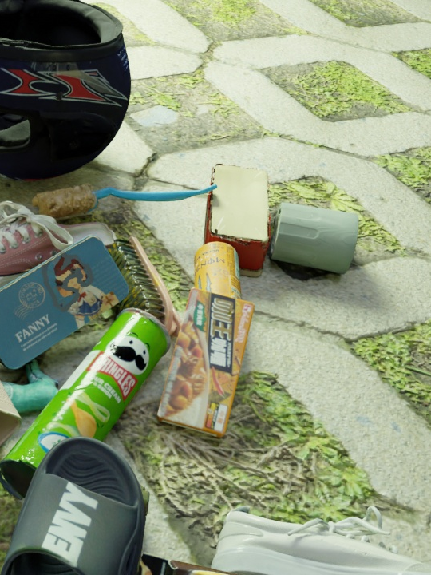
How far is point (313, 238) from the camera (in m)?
0.97
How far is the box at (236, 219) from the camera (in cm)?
101.7
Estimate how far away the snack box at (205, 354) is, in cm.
80.8
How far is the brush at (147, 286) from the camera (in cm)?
90.0
